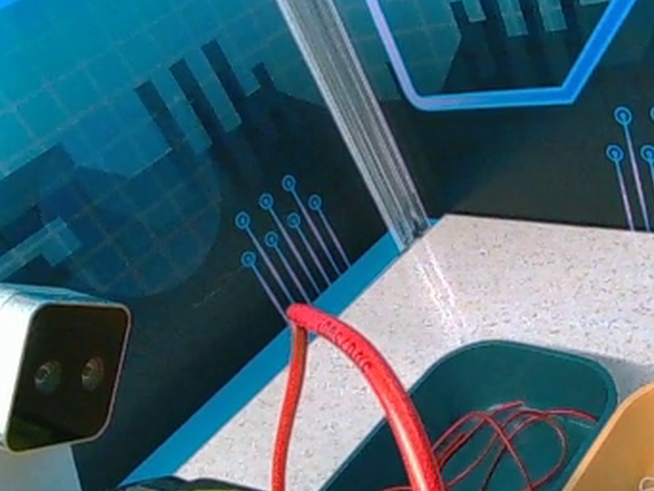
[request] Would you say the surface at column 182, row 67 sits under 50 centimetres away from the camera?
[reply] No.
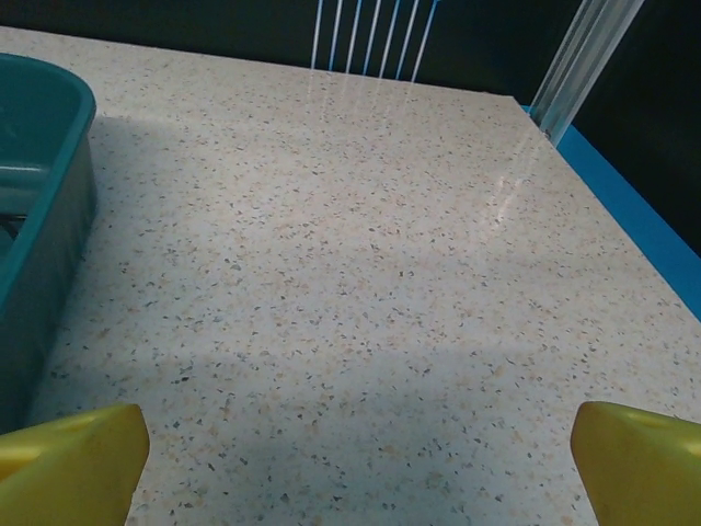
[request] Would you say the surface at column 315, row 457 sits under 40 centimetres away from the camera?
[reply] Yes.
